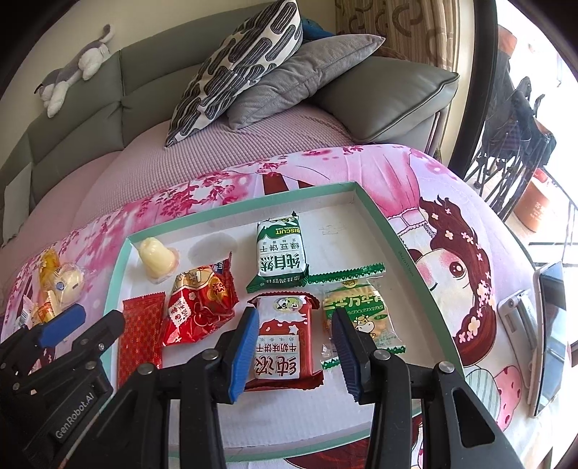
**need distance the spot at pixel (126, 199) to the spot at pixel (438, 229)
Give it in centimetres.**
51.9 cm

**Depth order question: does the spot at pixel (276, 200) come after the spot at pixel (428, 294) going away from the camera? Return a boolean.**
true

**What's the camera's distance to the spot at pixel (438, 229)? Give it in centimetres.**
22.0 cm

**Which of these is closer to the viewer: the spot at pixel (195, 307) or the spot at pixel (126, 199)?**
the spot at pixel (195, 307)

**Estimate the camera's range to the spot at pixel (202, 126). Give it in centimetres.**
40.1 cm

